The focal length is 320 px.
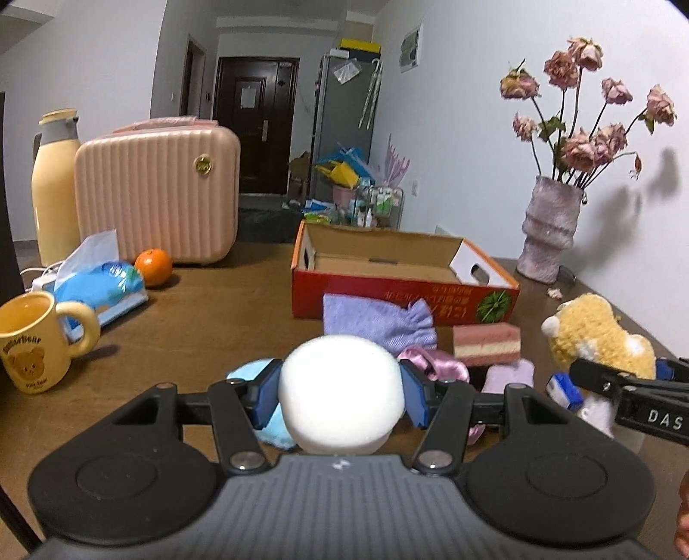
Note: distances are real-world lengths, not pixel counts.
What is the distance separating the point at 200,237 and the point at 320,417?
460mm

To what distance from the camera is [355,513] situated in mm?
45

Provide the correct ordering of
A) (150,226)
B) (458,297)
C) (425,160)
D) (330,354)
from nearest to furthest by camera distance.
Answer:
(330,354), (458,297), (150,226), (425,160)

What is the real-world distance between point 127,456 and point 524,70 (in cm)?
61.9

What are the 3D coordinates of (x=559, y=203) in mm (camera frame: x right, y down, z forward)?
(472, -183, 568)

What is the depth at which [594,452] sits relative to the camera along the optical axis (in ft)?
0.16

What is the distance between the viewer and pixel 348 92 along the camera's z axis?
2.63 meters

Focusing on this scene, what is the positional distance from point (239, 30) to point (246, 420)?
16.701ft

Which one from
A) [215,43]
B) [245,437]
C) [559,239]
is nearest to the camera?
[245,437]

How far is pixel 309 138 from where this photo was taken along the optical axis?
4397mm

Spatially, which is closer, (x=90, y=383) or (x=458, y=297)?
(x=90, y=383)

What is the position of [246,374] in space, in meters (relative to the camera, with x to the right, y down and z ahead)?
(-0.083, 0.075, 0.263)

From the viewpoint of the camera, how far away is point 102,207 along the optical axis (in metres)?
0.42

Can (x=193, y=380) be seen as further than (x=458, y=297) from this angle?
No

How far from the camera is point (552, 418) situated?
7.5 cm

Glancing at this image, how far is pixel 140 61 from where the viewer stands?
5.700 feet

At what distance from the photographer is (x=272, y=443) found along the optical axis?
23.5 cm

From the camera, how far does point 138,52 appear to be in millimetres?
1685

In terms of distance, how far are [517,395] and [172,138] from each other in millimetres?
525

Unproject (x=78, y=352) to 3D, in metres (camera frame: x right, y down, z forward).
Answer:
(-0.298, 0.072, 0.267)

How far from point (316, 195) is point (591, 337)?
306.4cm

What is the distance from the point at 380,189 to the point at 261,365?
1932 mm
